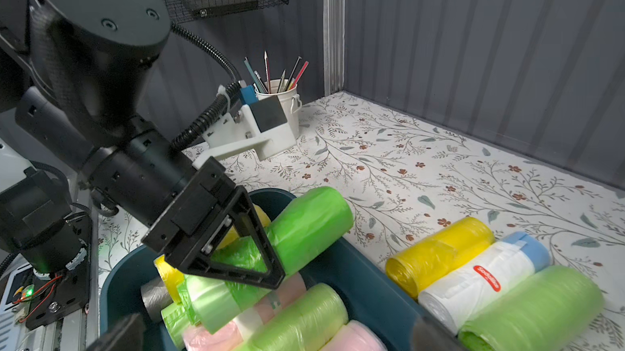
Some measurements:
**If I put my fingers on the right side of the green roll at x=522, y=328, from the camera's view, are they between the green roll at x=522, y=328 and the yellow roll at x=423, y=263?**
No.

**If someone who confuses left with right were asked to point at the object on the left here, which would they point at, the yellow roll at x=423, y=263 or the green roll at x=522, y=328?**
The green roll.

